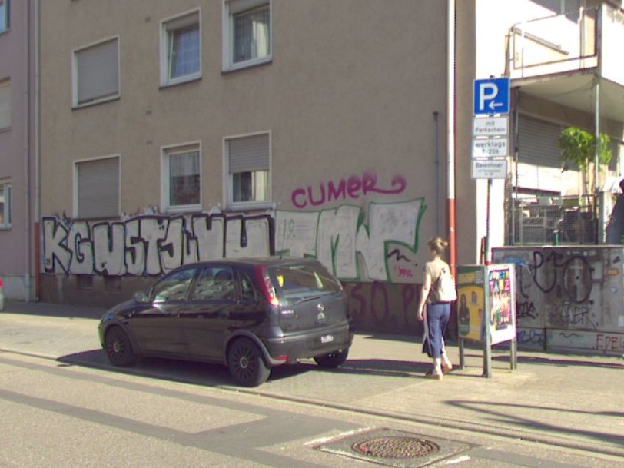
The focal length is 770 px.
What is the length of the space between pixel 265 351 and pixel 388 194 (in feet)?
16.5

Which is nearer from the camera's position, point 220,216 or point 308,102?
point 308,102

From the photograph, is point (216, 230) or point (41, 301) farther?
point (41, 301)

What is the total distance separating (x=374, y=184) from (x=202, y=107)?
490 centimetres

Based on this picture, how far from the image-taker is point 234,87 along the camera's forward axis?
1539 cm

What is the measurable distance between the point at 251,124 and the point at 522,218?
221 inches

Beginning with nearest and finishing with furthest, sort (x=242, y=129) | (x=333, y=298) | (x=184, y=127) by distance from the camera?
(x=333, y=298) < (x=242, y=129) < (x=184, y=127)

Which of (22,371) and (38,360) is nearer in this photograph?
(22,371)

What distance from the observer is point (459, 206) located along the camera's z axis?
38.8 ft

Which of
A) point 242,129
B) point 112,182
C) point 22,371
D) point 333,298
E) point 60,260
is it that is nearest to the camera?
point 333,298

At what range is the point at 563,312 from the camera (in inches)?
407

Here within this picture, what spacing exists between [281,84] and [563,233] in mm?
5788

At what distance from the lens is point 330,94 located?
44.7 feet

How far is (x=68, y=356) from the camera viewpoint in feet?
38.2

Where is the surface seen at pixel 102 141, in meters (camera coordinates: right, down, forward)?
(-5.05, -2.18, 18.58)

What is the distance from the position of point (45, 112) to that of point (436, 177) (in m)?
12.6

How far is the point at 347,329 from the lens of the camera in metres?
9.15

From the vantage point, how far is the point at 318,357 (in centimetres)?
894

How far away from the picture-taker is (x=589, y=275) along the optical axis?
33.1 feet

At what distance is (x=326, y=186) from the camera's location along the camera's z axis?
13.7 m

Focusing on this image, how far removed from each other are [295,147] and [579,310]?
20.2 feet

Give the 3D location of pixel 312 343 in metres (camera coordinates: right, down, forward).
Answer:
(0.00, 1.20, 8.67)

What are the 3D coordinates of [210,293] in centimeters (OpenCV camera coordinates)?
(-142, 81, 1072)
